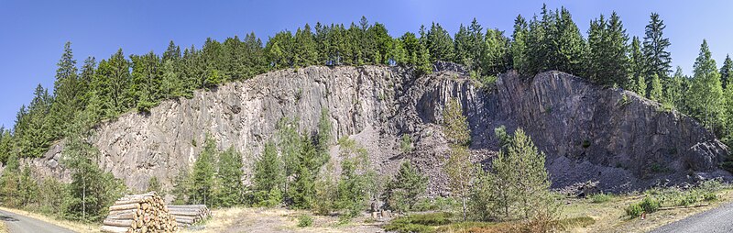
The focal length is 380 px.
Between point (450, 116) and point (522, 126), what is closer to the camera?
point (450, 116)

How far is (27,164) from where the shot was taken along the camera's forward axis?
59375 millimetres

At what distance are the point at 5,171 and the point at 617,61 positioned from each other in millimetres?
94359

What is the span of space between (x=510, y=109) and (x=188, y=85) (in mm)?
63337

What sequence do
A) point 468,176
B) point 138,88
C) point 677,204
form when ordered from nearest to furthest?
1. point 677,204
2. point 468,176
3. point 138,88

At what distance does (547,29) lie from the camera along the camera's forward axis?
6775 cm

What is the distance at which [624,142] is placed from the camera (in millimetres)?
50875

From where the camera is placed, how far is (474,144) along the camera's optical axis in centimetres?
6938

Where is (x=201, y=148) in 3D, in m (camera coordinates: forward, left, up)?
(73.88, 32.23, -6.16)

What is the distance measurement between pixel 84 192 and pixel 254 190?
2476cm

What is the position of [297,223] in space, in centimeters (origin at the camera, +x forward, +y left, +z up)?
(3238, 591, -912)

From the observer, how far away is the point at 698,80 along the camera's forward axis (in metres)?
54.1

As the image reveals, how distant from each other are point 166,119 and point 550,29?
2832 inches

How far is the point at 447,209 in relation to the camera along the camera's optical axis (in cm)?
4428

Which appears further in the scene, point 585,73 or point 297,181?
point 585,73

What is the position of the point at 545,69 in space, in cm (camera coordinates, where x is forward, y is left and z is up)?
(6556, -3098, 816)

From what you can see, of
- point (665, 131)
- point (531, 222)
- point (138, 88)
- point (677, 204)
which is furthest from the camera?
point (138, 88)

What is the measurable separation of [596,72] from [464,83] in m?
25.8

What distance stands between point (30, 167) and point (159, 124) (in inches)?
761

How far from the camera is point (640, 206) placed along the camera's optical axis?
22547 millimetres

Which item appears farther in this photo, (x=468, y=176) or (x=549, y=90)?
(x=549, y=90)

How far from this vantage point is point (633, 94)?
52.3m

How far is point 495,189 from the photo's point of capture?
94.2ft
